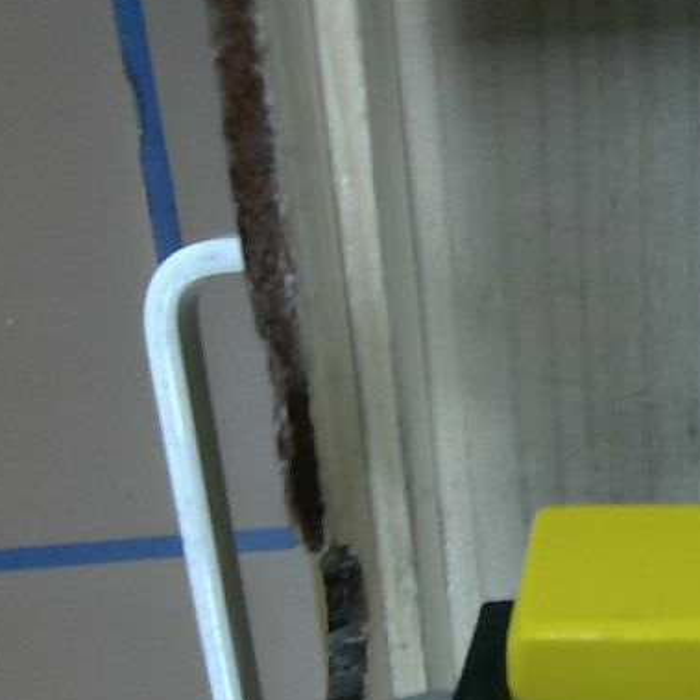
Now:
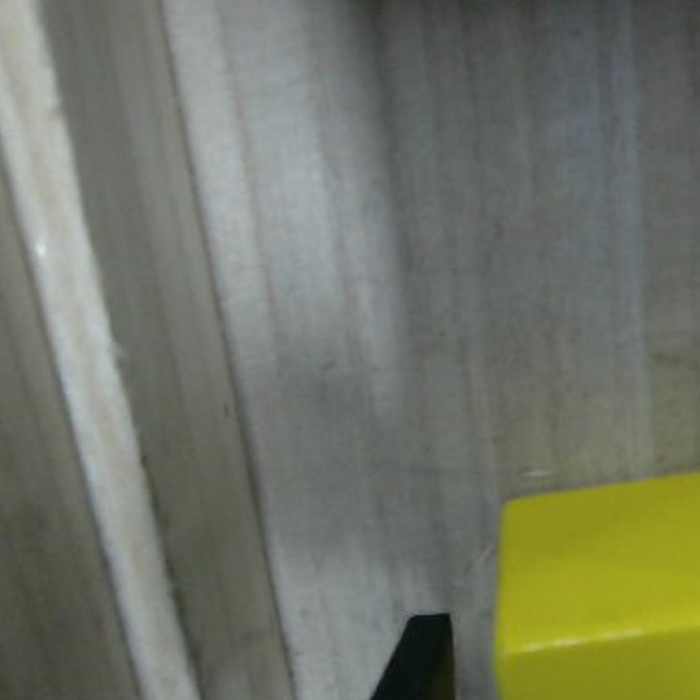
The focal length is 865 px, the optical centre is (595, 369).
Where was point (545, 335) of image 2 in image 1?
[642, 280]
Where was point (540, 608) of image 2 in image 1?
moved
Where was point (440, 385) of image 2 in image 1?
[565, 314]
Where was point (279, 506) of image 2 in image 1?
[445, 401]
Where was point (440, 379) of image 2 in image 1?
[566, 310]
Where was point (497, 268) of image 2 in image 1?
[611, 230]
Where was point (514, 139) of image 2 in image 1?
[628, 139]
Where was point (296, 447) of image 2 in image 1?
[460, 357]
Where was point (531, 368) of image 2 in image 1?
[630, 304]
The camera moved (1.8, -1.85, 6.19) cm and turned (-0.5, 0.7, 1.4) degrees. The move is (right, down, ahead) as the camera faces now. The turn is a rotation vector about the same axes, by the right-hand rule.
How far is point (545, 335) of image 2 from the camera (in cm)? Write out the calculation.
Match in image 1: (642, 280)
Lens distortion: small
With the camera's turn undone = (642, 280) rotated by (0.5, -0.7, -1.4) degrees = (629, 271)
Shift in x = 629 - 545 = 84 px
Pixels from centre = 629 - 595 = 34 px
Depth = (focal length · move right - pixels from centre · move ahead) / shift = (865 · 1.8 - 34 · 6.19) / 84 = (1557 - 210.46) / 84 = 1346.54 / 84 = 16.0 cm
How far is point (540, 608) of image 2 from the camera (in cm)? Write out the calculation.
Match in image 1: it moved, so can't triangulate
Estimated depth ≈ 12.6 cm
